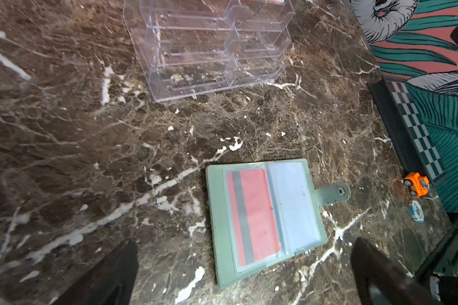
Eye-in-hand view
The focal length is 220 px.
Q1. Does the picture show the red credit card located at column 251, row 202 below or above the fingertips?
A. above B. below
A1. A

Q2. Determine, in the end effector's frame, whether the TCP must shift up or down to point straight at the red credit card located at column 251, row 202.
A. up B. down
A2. B

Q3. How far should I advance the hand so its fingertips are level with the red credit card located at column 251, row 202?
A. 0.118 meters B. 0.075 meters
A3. A

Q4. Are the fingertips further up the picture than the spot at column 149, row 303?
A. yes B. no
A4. A

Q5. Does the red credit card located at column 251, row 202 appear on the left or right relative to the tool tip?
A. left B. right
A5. B

